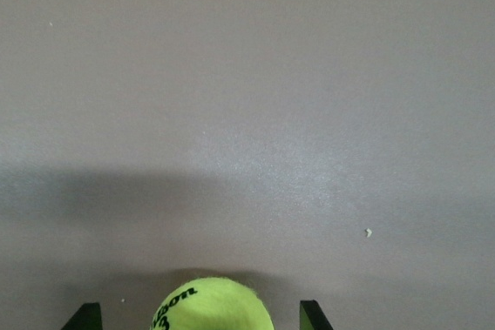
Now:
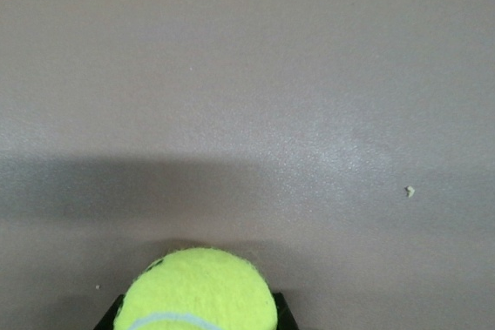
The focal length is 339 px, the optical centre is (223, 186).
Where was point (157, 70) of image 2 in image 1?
[178, 132]
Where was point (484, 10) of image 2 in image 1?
[425, 99]
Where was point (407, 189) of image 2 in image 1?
[366, 230]
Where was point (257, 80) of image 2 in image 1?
[255, 143]
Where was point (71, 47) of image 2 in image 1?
[112, 111]
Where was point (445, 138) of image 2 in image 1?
[396, 193]
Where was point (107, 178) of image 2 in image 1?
[135, 214]
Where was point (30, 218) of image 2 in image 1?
[72, 243]
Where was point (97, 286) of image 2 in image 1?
[122, 299]
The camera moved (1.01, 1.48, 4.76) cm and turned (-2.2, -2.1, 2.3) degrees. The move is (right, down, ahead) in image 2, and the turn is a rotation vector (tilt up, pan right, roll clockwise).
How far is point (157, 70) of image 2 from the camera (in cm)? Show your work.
Match in image 1: (178, 132)
Lens distortion: small
Corrected for the turn = (178, 132) rotated by (2.2, 2.1, -2.3) degrees = (188, 120)
Disparity in y = 120 - 70 = 50 px
Pixels from centre = 120 - 186 = -66 px
Depth = (focal length · move down - pixels from centre · move ahead) / disparity = (339 · 1.48 - (-66) · 4.76) / 50 = (501.72 - (-314.16)) / 50 = 815.88 / 50 = 16.3 cm
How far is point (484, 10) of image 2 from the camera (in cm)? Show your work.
Match in image 1: (425, 99)
Lens distortion: small
Corrected for the turn = (425, 99) rotated by (2.2, 2.1, -2.3) degrees = (441, 74)
Disparity in y = 74 - 10 = 64 px
Pixels from centre = 74 - 186 = -112 px
Depth = (focal length · move down - pixels from centre · move ahead) / disparity = (339 · 1.48 - (-112) · 4.76) / 64 = (501.72 - (-533.12)) / 64 = 1034.84 / 64 = 16.2 cm
